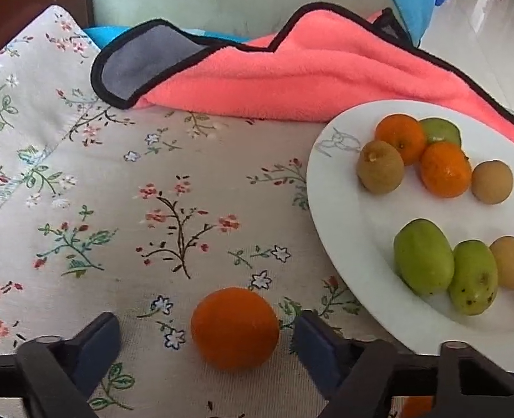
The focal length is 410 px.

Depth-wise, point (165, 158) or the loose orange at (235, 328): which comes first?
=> the loose orange at (235, 328)
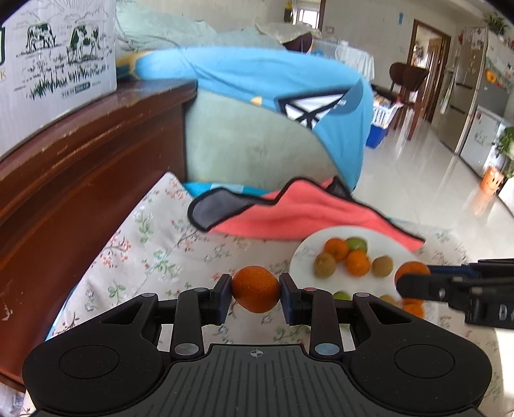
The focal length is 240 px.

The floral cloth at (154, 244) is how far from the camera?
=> ~0.281 meters
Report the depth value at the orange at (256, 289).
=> ~0.132 meters
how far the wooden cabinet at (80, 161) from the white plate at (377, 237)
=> ~0.390 meters
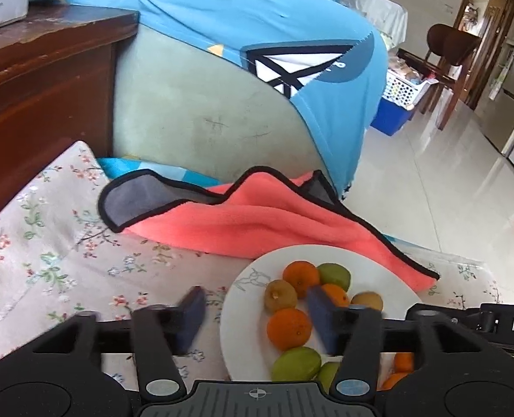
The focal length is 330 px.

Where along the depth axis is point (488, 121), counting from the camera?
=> ~2.669 meters
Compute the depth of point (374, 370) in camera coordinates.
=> ~0.064 meters
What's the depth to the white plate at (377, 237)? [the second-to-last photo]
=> ~0.327 meters
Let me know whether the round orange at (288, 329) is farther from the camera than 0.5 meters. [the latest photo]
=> no
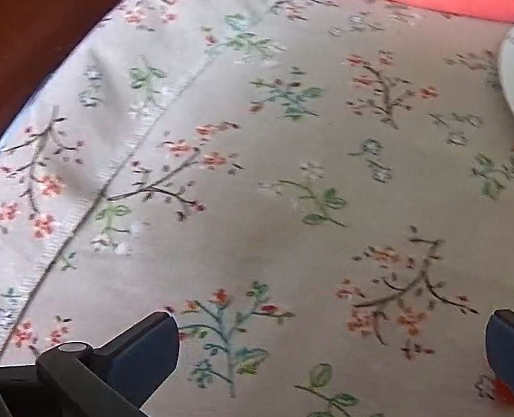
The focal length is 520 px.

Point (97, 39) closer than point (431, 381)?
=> no
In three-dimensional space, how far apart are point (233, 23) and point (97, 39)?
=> ~0.093 meters
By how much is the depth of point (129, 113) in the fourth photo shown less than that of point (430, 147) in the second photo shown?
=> 1.829 meters
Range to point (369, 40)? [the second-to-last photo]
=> ~0.288 meters
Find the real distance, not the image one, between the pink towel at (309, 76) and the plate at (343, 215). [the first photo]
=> ~0.109 meters
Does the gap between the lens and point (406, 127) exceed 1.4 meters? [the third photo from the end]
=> yes
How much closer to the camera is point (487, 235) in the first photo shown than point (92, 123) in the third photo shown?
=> 0.122 meters
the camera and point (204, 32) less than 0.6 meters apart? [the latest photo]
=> yes
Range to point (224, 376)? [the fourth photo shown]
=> ~0.190 meters
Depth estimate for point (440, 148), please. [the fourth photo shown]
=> ~0.243 meters
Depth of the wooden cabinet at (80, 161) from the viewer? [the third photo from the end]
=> ~0.181 meters
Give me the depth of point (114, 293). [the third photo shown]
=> ~0.240 meters
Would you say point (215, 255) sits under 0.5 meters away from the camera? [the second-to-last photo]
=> yes
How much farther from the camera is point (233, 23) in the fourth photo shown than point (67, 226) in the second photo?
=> 0.126 meters
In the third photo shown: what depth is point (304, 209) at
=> ~0.326 meters
